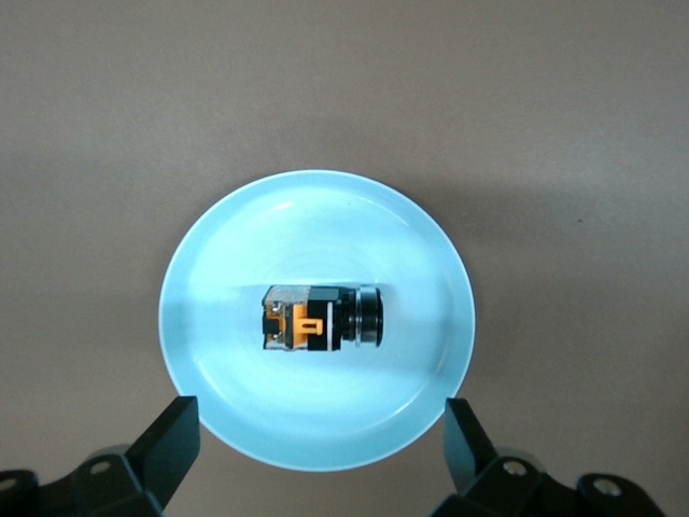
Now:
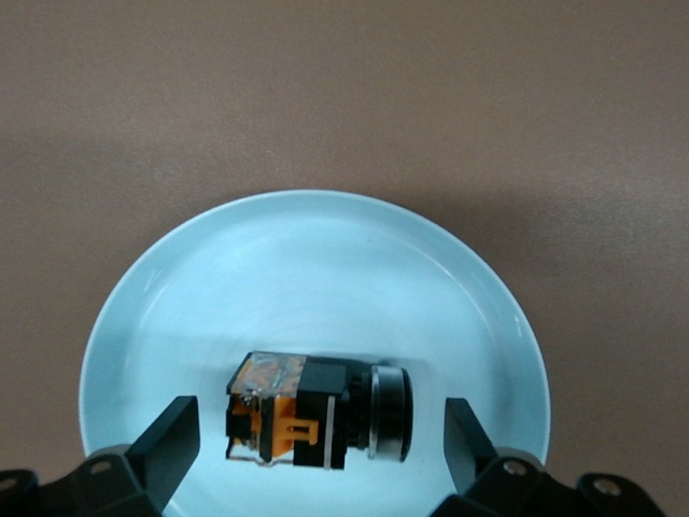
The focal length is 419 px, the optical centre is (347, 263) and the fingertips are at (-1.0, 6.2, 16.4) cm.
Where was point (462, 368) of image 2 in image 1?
[419, 291]
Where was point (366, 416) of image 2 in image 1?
[353, 318]
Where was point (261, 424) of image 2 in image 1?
[285, 324]
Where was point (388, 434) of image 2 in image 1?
[367, 328]
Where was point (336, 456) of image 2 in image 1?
[335, 341]
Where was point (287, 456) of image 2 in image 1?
[303, 344]
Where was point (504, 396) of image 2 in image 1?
[446, 306]
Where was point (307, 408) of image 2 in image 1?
[314, 311]
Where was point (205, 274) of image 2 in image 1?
[238, 232]
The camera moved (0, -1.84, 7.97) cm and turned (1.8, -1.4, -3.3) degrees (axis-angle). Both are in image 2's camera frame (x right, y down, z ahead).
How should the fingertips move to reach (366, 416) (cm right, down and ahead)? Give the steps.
In image 1: (353, 318)
Lens distortion: small
Without the rotation = (353, 318) rotated by (-1.8, 1.4, 3.3) degrees = (360, 332)
Disparity in y = 332 - 416 = -84 px
Pixels from centre = 332 - 263 = 69 px
Depth = (focal length * move down - pixels from centre * move ahead) / disparity = (419 * (-1.84) - 69 * 7.97) / (-84) = (-770.96 - 549.93) / (-84) = -1320.89 / (-84) = 15.7 cm
Right of the camera = (x - centre x) * depth / focal length = (366 - 347) * 15.7 / 419 = 0.7 cm
Down from the camera = (y - centre y) * depth / focal length = (416 - 263) * 15.7 / 419 = 5.7 cm
From the fingertips = (right, down, depth) - fingertips = (0.7, 5.7, 15.7) - (-1.0, 6.2, 16.4) = (1.7, -0.5, -0.7) cm
Would closing now pinch that exact spot? yes
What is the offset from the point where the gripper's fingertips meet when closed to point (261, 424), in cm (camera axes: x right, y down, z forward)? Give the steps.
In image 1: (285, 324)
Lens distortion: small
Without the rotation = (285, 324) rotated by (-1.8, 1.4, 3.3) degrees = (291, 334)
Disparity in y = 334 - 424 = -90 px
Pixels from centre = 334 - 263 = 71 px
Depth = (focal length * move down - pixels from centre * move ahead) / disparity = (419 * (-1.84) - 71 * 7.97) / (-90) = (-770.96 - 565.87) / (-90) = -1336.83 / (-90) = 14.9 cm
Right of the camera = (x - centre x) * depth / focal length = (261 - 347) * 14.9 / 419 = -3.1 cm
Down from the camera = (y - centre y) * depth / focal length = (424 - 263) * 14.9 / 419 = 5.7 cm
From the fingertips = (right, down, depth) - fingertips = (-3.1, 5.7, 14.9) - (-1.0, 6.2, 16.4) = (-2.1, -0.5, -1.5) cm
Would closing now pinch that exact spot? maybe
